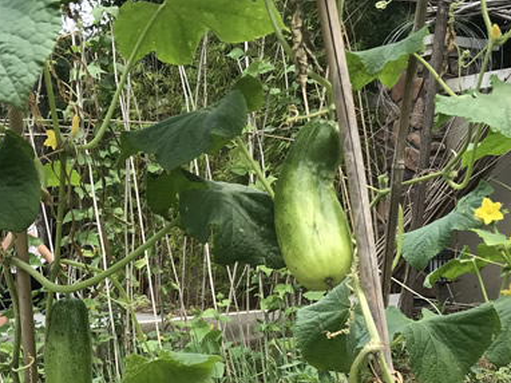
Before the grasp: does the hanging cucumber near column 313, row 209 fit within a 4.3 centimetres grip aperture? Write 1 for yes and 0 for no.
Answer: 0
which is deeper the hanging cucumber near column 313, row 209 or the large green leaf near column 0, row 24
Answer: The hanging cucumber.
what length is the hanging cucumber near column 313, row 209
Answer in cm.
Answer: 18.3 centimetres.
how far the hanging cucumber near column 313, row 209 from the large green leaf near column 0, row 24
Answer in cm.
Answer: 40.3 centimetres.
